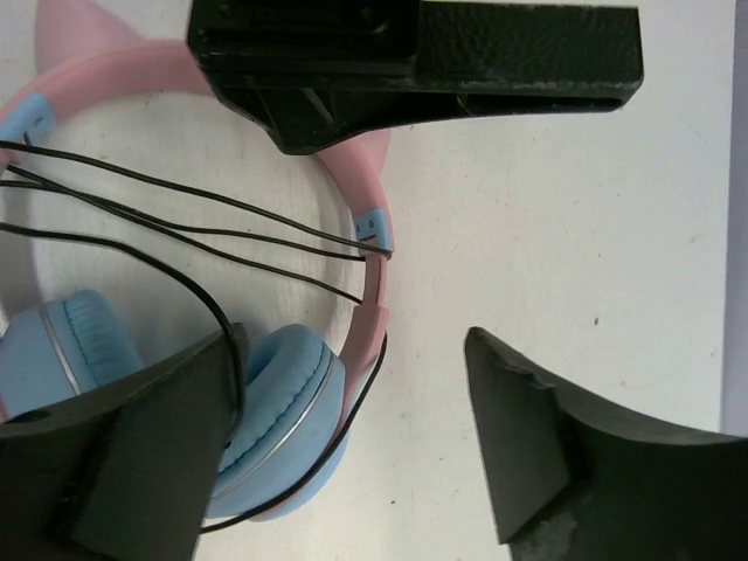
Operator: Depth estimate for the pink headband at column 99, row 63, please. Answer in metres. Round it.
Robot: 0.18 metres.
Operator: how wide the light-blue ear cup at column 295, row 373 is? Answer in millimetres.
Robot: 36 millimetres.
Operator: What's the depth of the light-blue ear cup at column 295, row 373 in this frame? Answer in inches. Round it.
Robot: 7 inches.
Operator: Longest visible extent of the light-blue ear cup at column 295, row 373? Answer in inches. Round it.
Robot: 3 inches.
